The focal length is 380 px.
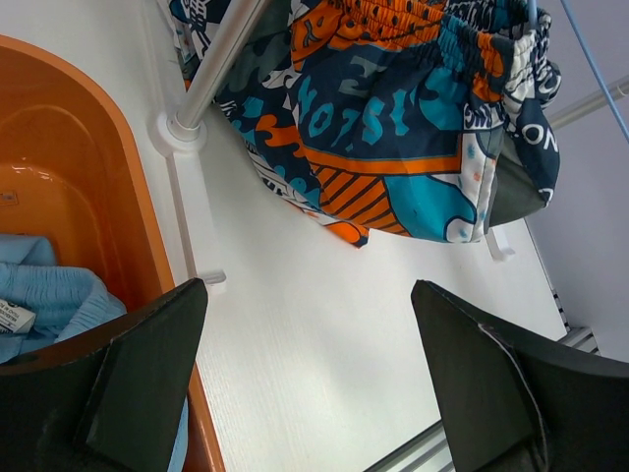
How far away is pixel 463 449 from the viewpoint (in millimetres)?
103

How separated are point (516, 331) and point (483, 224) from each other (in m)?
0.17

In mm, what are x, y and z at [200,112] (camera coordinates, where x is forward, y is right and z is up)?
(384, -117, 128)

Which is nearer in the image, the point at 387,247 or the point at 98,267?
the point at 98,267

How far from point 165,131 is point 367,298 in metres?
0.32

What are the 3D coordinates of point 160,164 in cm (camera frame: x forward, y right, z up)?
(42.3, -17.2, 8.3)

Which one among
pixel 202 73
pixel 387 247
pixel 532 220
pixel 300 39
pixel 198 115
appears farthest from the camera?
pixel 532 220

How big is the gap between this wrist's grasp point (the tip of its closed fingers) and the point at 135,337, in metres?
0.07

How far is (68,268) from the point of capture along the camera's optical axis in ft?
0.95

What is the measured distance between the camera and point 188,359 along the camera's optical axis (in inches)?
5.03

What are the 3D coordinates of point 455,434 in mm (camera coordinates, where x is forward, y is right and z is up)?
(109, 40, -56)

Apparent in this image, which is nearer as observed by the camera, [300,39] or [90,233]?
[300,39]

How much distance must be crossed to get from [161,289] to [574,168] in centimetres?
81.8

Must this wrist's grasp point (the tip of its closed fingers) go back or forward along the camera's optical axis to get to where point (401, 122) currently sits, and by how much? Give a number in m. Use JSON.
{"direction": "forward", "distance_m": 0.100}

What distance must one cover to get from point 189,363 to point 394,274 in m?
0.45

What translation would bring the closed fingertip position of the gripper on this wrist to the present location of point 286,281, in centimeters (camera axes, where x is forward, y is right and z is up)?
(31.5, -3.4, -3.2)

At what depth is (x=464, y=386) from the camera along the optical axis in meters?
0.10

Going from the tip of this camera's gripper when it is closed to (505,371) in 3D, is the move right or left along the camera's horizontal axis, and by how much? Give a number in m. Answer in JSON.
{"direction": "right", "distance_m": 0.042}

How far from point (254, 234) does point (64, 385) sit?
1.299ft

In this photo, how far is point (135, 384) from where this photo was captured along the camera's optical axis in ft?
0.29

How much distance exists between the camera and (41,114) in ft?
0.90

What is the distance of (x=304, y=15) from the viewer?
278 millimetres

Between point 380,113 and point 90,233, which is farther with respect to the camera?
point 90,233

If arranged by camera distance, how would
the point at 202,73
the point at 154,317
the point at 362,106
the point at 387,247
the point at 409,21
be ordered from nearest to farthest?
the point at 154,317 < the point at 409,21 < the point at 362,106 < the point at 202,73 < the point at 387,247

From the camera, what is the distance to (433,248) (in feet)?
2.01

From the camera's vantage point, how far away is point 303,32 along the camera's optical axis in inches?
11.33

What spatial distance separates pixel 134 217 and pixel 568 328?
0.86m
